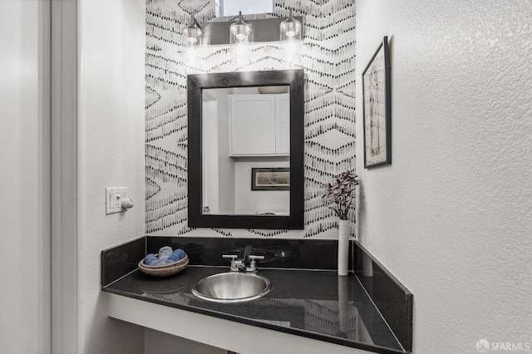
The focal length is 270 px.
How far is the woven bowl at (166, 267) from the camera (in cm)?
130.9
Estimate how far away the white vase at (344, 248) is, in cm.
133.2
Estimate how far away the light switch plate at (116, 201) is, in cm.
129.1
